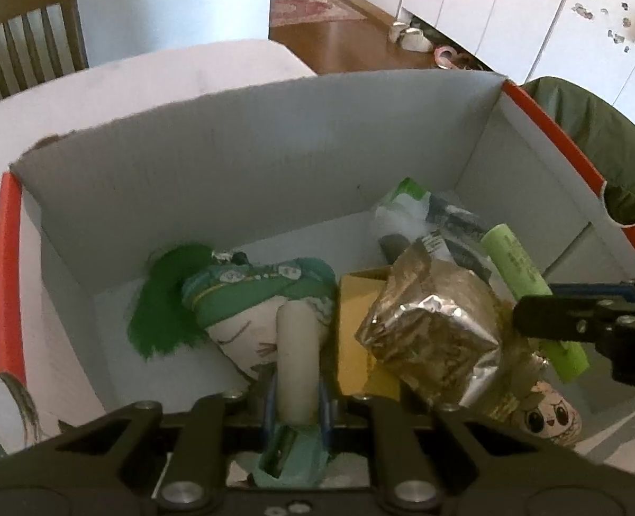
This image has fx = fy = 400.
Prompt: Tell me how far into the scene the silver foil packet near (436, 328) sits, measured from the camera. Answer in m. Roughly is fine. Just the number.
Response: 0.15

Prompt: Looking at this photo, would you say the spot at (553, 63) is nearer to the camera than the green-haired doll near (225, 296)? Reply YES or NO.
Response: NO.

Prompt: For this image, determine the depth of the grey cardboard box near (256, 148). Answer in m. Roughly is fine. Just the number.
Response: 0.19

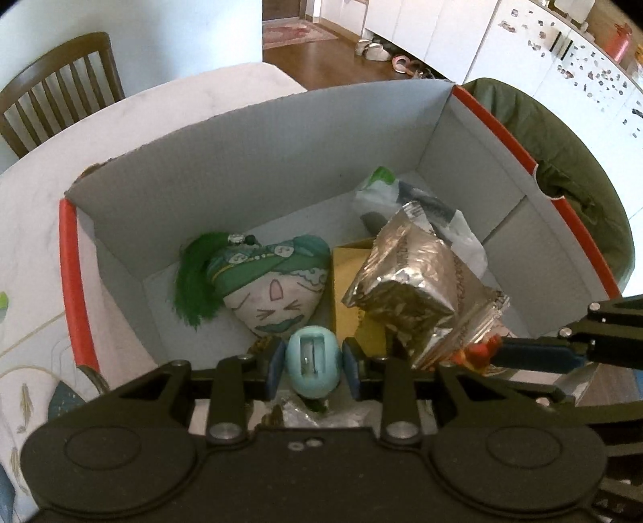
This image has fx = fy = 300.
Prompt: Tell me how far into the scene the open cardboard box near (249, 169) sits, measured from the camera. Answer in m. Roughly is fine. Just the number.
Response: 0.18

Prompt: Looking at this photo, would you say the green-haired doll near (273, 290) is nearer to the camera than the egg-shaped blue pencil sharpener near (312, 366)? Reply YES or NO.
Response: NO.

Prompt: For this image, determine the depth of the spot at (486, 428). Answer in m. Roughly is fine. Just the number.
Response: 0.05

